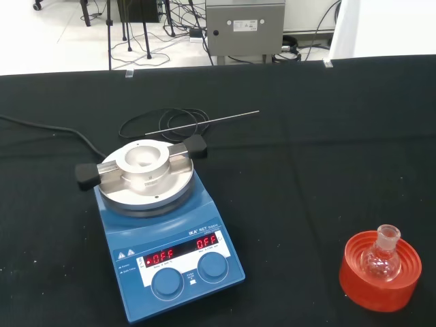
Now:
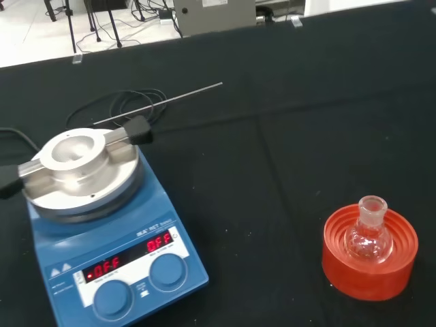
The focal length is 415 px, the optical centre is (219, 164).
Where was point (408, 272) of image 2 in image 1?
[411, 290]
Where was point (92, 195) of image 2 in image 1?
[156, 196]
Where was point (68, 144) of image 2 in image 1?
[137, 151]
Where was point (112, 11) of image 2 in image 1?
[146, 24]
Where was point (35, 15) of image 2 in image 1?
[70, 18]
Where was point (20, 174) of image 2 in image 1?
[99, 172]
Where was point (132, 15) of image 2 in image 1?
[163, 29]
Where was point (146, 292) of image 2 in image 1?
[194, 281]
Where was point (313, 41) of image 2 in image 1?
[342, 84]
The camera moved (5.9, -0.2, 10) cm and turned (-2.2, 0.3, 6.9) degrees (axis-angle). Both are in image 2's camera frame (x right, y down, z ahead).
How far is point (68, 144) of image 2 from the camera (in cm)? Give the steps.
Same point in image 1: (137, 151)
Lens distortion: small
With the camera's turn undone = (137, 151) rotated by (2.2, -0.3, -6.9) degrees = (133, 145)
Shift in x = 133 - 68 = 65 px
Pixels from centre = 133 - 219 = -86 px
Depth = (focal length * move right - pixels from centre * move ahead) / shift = (415 * 5.9 - (-86) * 10) / 65 = (2448.5 - (-860)) / 65 = 3308.5 / 65 = 50.9 cm
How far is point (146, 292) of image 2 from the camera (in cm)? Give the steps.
Same point in image 1: (194, 281)
Lens distortion: small
With the camera's turn undone = (194, 281) rotated by (2.2, -0.3, -6.9) degrees = (205, 266)
Shift in x = 205 - 146 = 59 px
Pixels from centre = 205 - 219 = -14 px
Depth = (focal length * move right - pixels from centre * move ahead) / shift = (415 * 5.9 - (-14) * 10) / 59 = (2448.5 - (-140)) / 59 = 2588.5 / 59 = 43.9 cm
